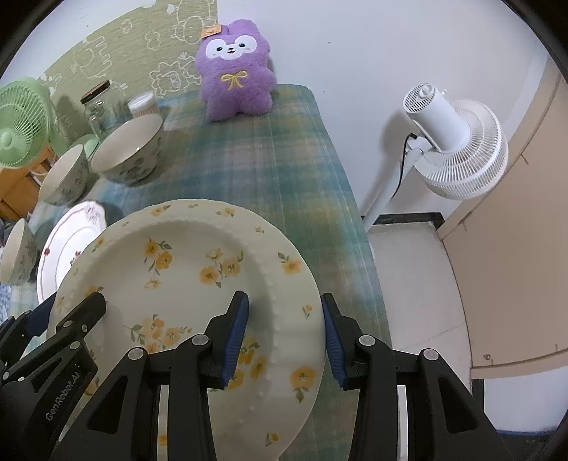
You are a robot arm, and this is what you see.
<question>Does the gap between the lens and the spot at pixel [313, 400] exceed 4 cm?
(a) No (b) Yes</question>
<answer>(b)</answer>
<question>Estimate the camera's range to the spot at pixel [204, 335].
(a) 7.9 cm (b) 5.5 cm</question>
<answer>(a)</answer>
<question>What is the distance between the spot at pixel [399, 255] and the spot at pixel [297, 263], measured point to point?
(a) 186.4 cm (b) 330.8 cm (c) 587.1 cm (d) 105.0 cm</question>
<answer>(d)</answer>
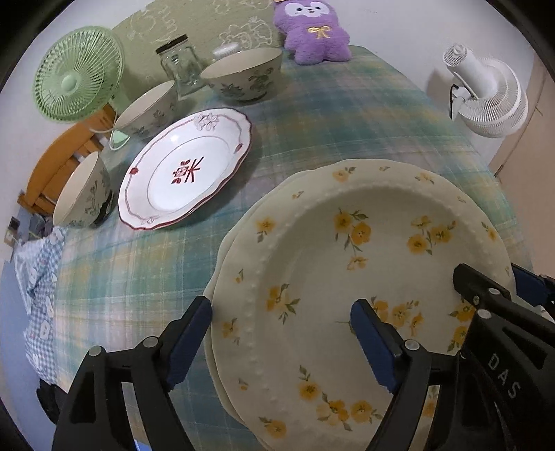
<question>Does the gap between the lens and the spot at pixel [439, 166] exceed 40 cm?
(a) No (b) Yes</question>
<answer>(a)</answer>
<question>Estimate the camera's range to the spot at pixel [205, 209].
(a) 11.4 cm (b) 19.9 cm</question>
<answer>(b)</answer>
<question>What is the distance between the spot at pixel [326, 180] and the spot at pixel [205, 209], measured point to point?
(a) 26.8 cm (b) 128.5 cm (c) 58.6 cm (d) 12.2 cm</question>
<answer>(d)</answer>
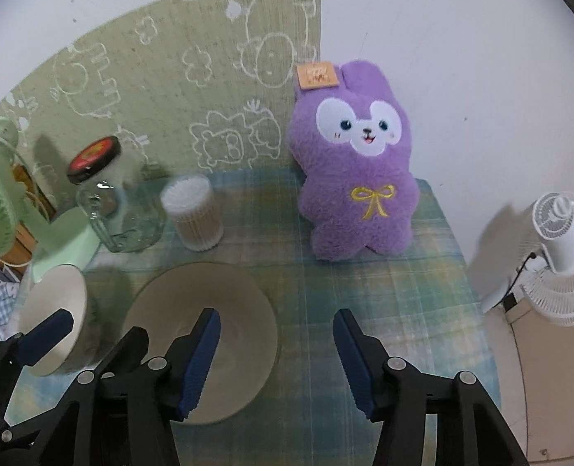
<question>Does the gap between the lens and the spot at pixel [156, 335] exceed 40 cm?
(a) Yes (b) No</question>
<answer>(b)</answer>
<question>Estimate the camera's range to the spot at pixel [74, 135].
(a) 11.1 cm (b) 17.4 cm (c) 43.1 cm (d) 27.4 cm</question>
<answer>(d)</answer>
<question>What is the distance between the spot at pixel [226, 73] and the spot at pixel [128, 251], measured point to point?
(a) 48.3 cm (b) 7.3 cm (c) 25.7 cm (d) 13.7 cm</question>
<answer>(c)</answer>
